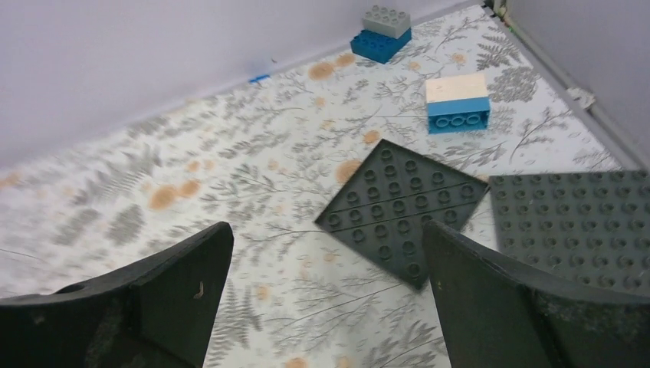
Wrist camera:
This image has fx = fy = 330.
measured depth of the surface at x=360, y=254 (centimetres) = 32.8
the surface at x=346, y=231-the surface at x=66, y=192 closer to camera = surface at x=346, y=231
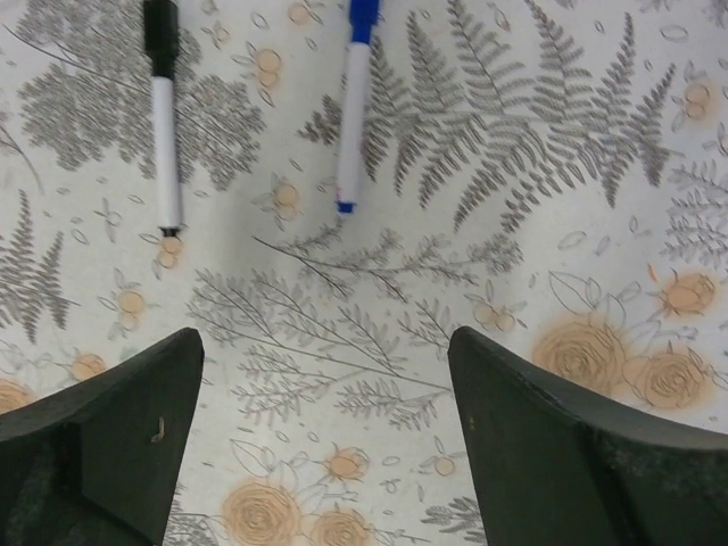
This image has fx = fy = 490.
measured depth of the surface at x=336, y=412 (centimetres) = 23.7
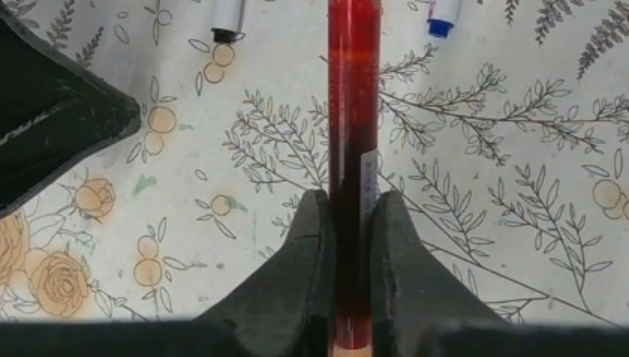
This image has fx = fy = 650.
measured depth of the surface at x=99, y=72 (centimetres) = 27.4
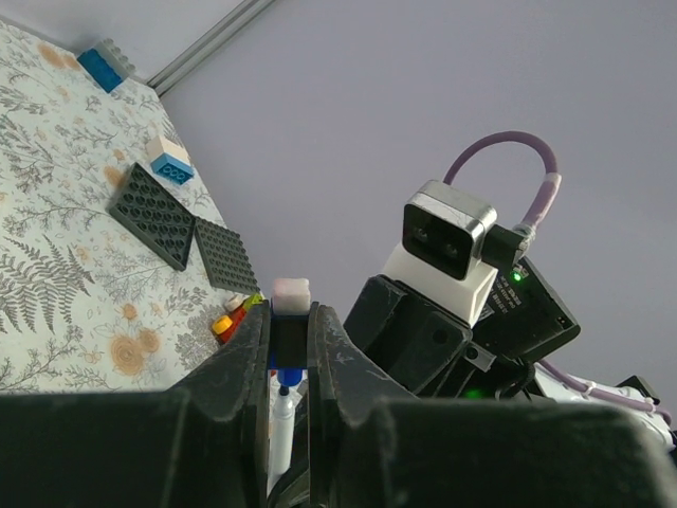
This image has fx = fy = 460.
measured depth of the surface at x=523, y=121 (centimetres) = 75.2
